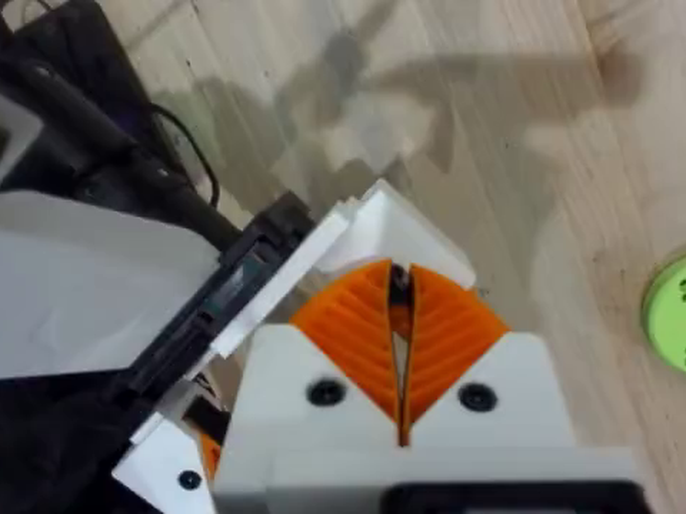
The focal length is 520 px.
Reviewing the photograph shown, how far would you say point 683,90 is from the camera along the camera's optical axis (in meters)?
0.30

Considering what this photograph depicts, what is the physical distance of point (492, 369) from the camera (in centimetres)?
14.7

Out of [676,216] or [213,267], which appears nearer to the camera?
[213,267]

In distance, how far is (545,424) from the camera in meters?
0.13

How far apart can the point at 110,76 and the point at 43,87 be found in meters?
0.17

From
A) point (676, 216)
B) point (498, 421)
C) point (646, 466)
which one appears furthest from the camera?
point (646, 466)

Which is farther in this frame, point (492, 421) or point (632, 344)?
point (632, 344)

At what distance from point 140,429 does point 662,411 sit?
0.35 m

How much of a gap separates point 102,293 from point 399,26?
248mm

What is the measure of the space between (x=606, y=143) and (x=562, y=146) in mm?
27

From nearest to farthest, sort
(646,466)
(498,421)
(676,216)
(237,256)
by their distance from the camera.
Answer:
(498,421)
(237,256)
(676,216)
(646,466)

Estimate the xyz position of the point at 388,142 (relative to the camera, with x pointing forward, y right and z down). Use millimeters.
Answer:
(347, 30, -77)

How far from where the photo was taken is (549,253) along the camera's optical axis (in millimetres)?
350

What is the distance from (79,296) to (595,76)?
11.90 inches

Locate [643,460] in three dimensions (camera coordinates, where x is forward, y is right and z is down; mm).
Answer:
(388, 232, 158)

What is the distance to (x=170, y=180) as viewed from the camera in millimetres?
210

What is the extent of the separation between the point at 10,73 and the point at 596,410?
0.40 metres

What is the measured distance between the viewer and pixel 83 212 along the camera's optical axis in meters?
0.15

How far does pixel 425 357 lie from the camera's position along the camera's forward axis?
0.522 ft

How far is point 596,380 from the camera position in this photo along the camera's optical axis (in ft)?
1.23

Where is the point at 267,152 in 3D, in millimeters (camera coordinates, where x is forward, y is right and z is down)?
(365, -51, -73)

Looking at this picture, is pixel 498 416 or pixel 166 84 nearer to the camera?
pixel 498 416

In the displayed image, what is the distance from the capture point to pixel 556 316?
364 millimetres
